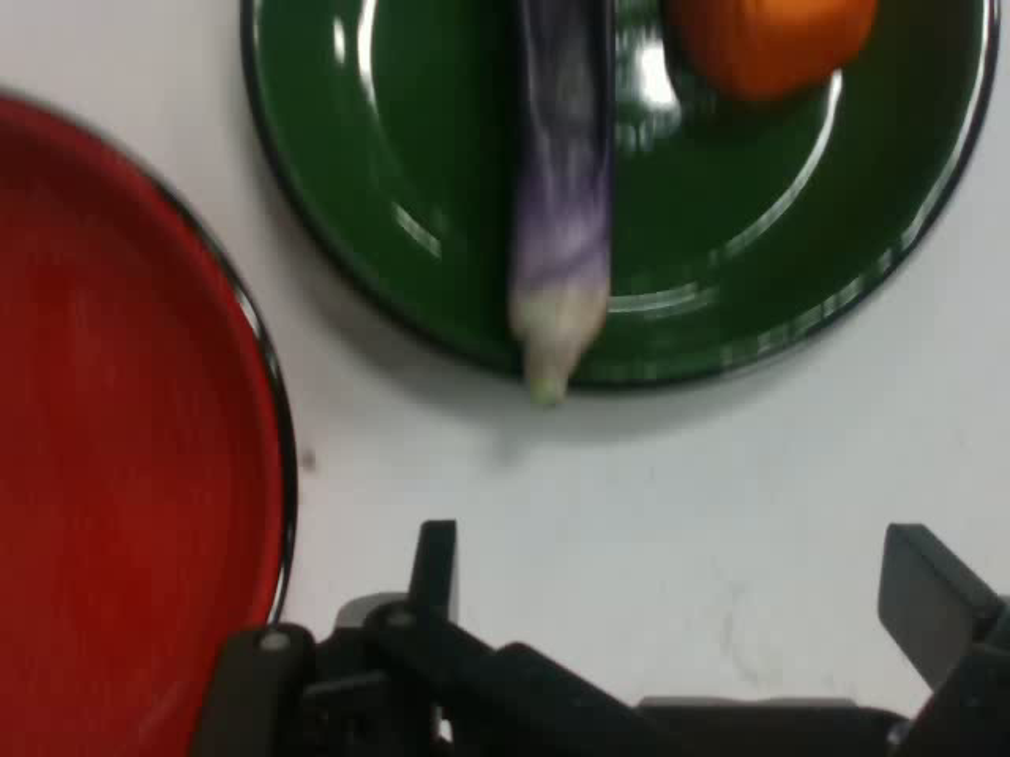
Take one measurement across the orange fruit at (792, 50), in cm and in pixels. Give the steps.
Physical size: about 4.9 cm
Edge pixels: (688, 50), (857, 50)
Apparent size = 857 - 688 = 169 px
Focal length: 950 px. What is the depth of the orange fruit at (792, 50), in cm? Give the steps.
Depth = focal length * physical size / apparent size = 950 * 4.9 / 169 = 27.5 cm
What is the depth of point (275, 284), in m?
0.312
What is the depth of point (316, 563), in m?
0.308
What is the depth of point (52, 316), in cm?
30.6
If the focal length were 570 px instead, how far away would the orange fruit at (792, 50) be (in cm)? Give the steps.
Depth = focal length * physical size / apparent size = 570 * 4.9 / 169 = 16.5 cm
